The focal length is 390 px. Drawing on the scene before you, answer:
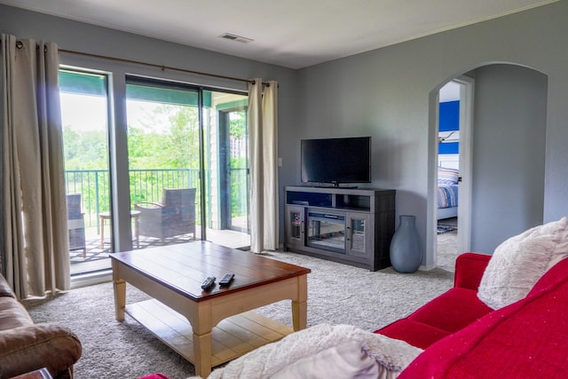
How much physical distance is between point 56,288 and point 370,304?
269 centimetres

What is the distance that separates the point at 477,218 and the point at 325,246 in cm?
178

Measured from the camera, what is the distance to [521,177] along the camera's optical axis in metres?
4.10

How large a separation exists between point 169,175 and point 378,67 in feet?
8.60

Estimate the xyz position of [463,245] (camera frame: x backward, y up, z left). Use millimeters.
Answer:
(-4516, -649, -2087)

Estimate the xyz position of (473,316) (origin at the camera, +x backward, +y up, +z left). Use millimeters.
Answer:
(-1663, -543, -810)

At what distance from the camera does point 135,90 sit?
4.02 metres

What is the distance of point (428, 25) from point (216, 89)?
239 cm

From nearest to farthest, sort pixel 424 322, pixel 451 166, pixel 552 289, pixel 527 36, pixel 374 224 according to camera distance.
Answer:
pixel 552 289 < pixel 424 322 < pixel 527 36 < pixel 374 224 < pixel 451 166

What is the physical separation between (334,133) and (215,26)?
194 cm

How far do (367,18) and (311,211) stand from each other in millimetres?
2202

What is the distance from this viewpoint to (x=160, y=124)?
4.24m

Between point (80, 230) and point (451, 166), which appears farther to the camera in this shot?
point (451, 166)

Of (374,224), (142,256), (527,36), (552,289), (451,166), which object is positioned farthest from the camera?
(451,166)

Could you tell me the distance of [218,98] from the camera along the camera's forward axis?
4707 millimetres

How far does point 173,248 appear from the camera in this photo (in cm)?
294

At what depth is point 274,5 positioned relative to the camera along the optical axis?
3.19 meters

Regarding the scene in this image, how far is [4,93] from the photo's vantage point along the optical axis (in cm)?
309

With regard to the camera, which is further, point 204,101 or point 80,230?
point 204,101

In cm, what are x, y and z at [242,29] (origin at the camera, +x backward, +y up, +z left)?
(-377, 155, 40)

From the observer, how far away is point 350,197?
4.61m

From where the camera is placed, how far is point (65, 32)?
3.43 meters

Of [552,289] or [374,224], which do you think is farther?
[374,224]
